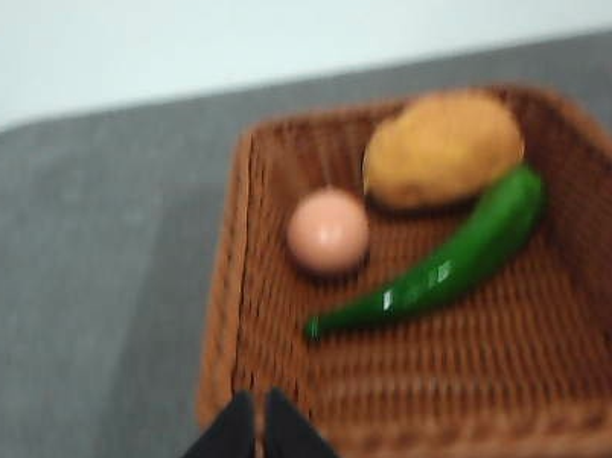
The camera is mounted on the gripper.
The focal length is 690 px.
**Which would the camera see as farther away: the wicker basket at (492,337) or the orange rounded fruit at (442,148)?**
The orange rounded fruit is more distant.

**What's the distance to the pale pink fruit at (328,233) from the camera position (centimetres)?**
The pale pink fruit at (328,233) sits about 34.7 centimetres away.

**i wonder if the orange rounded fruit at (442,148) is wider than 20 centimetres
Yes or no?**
No.

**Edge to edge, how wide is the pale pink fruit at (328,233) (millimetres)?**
Around 43 millimetres across.

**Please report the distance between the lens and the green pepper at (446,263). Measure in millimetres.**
It's 325 millimetres away.

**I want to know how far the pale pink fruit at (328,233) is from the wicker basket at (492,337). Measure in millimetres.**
Just about 92 millimetres.

